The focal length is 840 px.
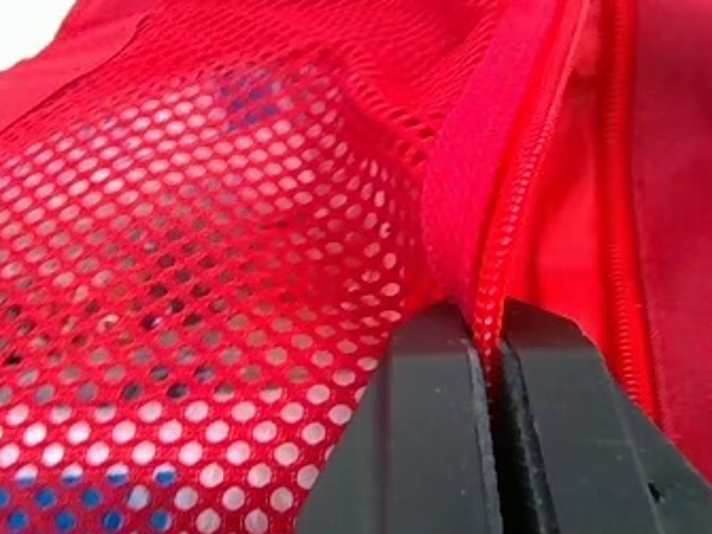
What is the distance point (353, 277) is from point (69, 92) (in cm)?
8.6

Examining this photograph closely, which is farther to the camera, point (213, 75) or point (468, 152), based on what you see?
point (213, 75)

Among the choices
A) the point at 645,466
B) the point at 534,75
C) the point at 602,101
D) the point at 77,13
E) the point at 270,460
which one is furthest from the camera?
the point at 77,13

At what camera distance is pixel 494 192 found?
0.093 m

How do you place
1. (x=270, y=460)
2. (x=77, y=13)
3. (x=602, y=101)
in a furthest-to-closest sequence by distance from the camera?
(x=77, y=13), (x=602, y=101), (x=270, y=460)

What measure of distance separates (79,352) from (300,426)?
3.5cm

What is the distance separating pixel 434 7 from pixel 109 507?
12.1 cm

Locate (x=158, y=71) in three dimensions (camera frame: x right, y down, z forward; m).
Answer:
(-0.040, -0.040, 0.172)

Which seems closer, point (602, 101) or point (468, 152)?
point (468, 152)

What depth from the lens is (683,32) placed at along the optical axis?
0.550 feet

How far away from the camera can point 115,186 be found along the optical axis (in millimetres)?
139

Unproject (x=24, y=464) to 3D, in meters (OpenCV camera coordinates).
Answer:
(-0.041, 0.025, 0.106)

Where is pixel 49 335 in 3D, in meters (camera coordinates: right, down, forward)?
(-0.043, 0.010, 0.119)

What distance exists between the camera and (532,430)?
0.067 m

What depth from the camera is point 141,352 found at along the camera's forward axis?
0.377ft

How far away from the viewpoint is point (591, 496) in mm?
61

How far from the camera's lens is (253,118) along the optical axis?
147 millimetres

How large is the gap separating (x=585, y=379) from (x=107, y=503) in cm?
6.1

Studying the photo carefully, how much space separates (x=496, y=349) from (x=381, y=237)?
4.9 cm

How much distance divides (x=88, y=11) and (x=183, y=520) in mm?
155

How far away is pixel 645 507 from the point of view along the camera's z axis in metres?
0.060

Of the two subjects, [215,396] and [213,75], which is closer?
[215,396]

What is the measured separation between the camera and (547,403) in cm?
6.8
